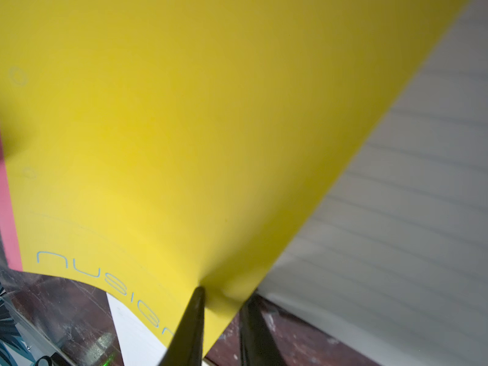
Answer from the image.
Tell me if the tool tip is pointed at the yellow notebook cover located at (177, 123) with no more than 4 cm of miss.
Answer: no
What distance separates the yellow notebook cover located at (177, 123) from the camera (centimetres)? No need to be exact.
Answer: 6 cm
